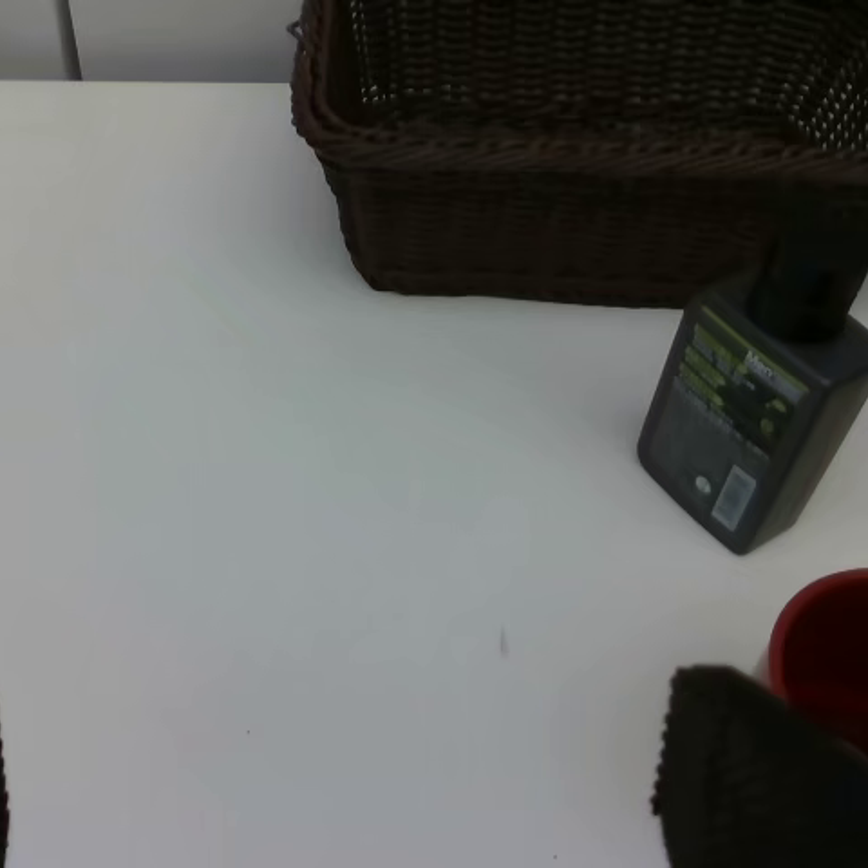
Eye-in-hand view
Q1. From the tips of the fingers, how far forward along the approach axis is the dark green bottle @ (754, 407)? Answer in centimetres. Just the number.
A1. 27.8

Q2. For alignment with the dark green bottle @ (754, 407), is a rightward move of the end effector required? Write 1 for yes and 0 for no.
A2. 1

